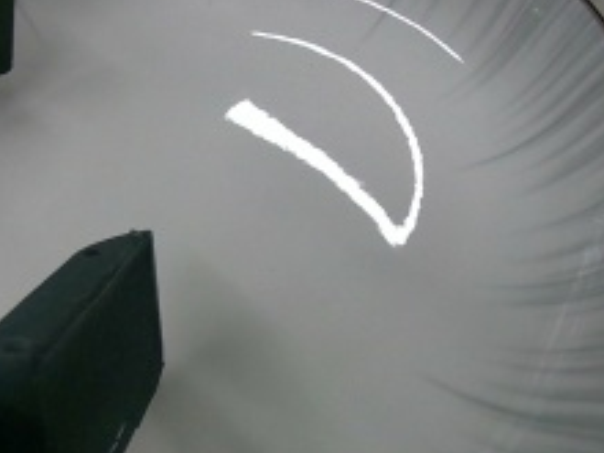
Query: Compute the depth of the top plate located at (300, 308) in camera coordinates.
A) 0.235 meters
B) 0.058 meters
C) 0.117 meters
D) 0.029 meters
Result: C
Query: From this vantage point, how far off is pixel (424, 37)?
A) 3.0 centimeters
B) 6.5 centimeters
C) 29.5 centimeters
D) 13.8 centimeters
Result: D
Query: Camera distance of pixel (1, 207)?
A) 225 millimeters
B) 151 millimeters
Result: B
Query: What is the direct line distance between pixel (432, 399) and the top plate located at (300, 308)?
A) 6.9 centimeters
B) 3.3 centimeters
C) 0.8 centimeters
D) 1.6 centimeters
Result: B
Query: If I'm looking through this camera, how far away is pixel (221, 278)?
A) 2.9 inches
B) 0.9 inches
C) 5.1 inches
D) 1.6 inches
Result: C
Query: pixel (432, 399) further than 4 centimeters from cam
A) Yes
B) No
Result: A
